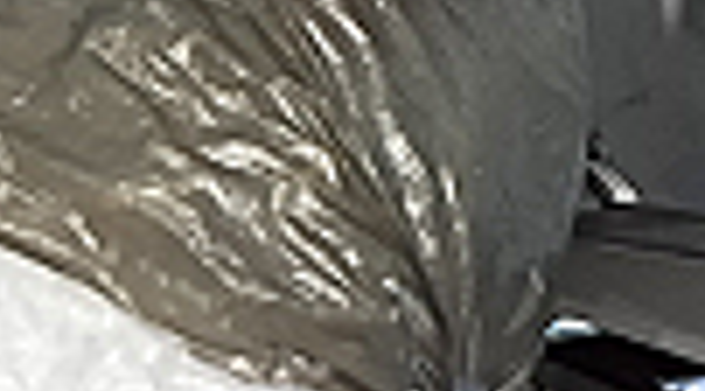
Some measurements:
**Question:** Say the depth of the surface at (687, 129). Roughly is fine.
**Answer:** Approximately 0.55 meters.

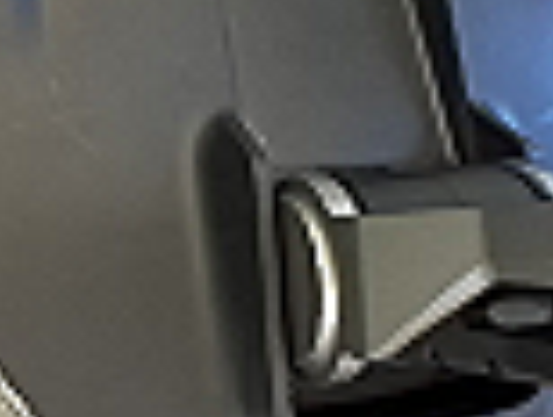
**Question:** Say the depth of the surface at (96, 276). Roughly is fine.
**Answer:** Approximately 0.39 meters.

